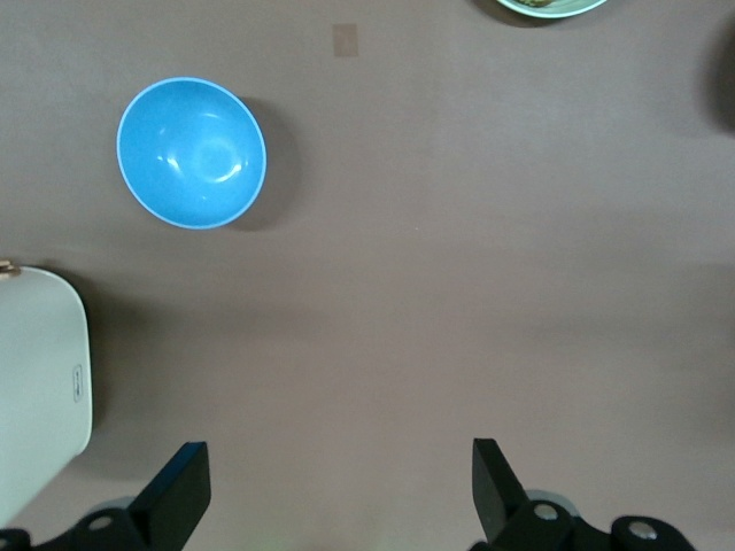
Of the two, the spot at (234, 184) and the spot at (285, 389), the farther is the spot at (285, 389).
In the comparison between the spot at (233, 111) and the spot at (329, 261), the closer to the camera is the spot at (233, 111).
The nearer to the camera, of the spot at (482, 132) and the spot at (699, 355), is the spot at (482, 132).
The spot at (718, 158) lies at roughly 48.2 cm from the camera.
